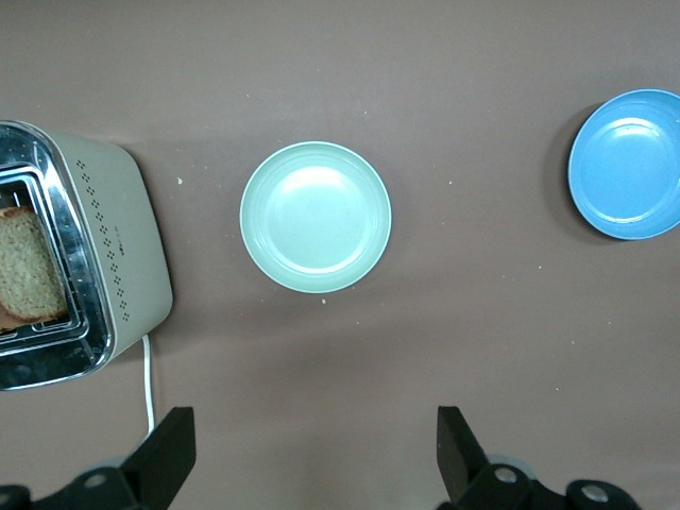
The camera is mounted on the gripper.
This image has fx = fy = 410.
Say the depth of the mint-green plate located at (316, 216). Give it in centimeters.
55.8 centimeters

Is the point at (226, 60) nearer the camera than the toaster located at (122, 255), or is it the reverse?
the toaster located at (122, 255)

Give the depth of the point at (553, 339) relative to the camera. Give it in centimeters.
60.8 centimeters

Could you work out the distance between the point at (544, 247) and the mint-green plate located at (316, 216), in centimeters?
32.8 centimeters

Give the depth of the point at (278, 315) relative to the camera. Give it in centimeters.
58.5 centimeters

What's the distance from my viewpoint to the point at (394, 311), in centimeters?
59.1 centimeters

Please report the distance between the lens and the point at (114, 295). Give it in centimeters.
41.3 centimeters

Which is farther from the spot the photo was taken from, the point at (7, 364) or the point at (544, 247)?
the point at (544, 247)

